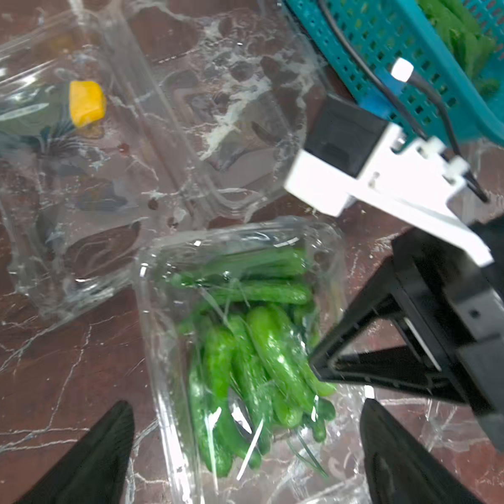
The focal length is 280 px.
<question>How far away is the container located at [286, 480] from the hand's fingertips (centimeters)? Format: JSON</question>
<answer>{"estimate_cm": 17.7}</answer>
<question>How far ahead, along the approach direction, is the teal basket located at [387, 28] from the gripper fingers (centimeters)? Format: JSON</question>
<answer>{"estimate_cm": 20.7}</answer>
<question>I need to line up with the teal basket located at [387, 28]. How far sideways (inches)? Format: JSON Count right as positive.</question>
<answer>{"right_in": 4.4}</answer>
